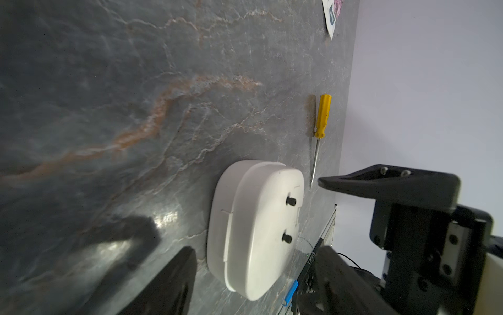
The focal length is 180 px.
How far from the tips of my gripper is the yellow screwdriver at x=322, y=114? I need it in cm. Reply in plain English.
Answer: Straight-line range from the fingertips to the yellow screwdriver at x=322, y=114: 25.5 cm.
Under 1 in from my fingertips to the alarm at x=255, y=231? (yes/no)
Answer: yes
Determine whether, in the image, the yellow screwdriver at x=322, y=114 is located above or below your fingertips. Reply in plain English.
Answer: In the image, the yellow screwdriver at x=322, y=114 is above the fingertips.
